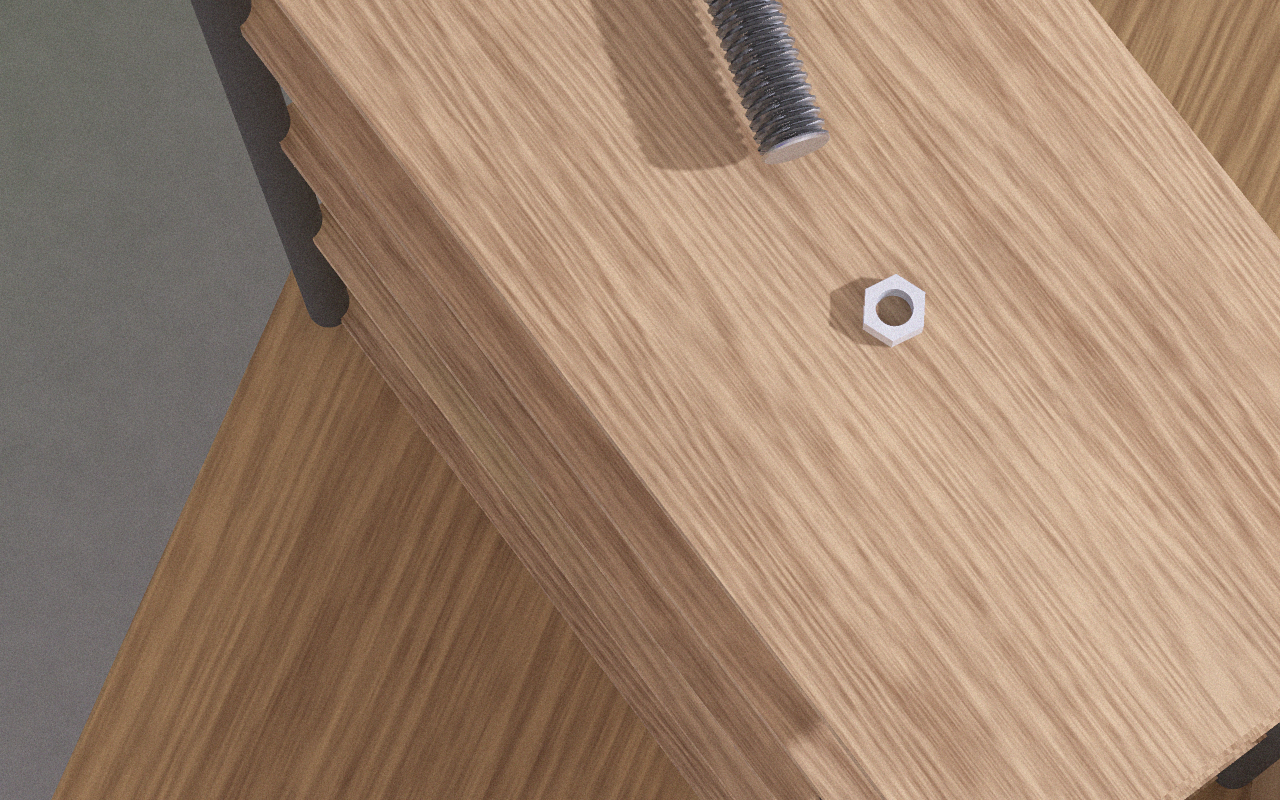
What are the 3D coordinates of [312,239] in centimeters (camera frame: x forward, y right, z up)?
(161.1, -12.2, 6.0)

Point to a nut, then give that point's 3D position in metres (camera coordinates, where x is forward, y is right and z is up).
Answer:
[899,290], at (1.162, 0.070, 0.029)

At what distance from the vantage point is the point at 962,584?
3.786ft

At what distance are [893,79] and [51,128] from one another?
1496 millimetres

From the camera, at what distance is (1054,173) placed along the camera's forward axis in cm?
117.5

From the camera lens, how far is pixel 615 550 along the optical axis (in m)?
1.443

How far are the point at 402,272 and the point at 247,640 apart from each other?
315mm

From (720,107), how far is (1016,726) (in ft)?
0.611

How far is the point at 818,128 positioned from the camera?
3.769 feet

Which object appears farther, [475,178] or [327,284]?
[327,284]

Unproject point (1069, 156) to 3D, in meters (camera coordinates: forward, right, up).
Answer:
(1.176, 0.117, 0.066)

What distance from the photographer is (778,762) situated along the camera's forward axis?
142.9 centimetres

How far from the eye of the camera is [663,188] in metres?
1.175

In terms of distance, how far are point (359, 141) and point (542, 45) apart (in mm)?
154

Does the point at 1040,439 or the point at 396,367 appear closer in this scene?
the point at 1040,439

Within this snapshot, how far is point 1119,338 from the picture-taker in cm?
116.7

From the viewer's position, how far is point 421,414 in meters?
1.741
